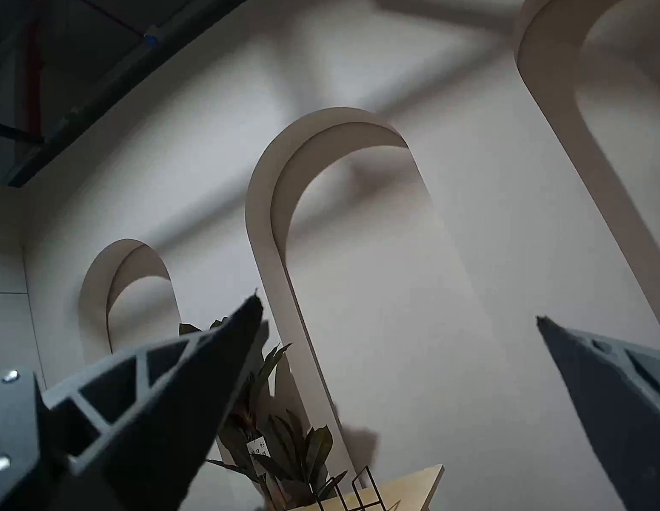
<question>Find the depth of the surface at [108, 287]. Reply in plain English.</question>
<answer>Approximately 8.3ft.</answer>
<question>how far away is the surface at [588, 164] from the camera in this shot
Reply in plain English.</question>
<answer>4.5ft.</answer>
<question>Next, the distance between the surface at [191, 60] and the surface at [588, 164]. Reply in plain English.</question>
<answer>Looks like 6.5ft.</answer>
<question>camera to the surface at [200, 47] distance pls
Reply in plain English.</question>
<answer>That's 6.9ft.</answer>
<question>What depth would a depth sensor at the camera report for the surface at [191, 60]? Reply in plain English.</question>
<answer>7.0ft from the camera.</answer>
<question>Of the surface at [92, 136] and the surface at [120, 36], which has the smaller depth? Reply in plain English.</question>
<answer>I'd say the surface at [92, 136].</answer>
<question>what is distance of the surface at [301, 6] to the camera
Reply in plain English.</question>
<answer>About 6.0ft.</answer>
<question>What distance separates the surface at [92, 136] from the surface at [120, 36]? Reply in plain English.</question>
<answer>That's roughly 7.0ft.</answer>
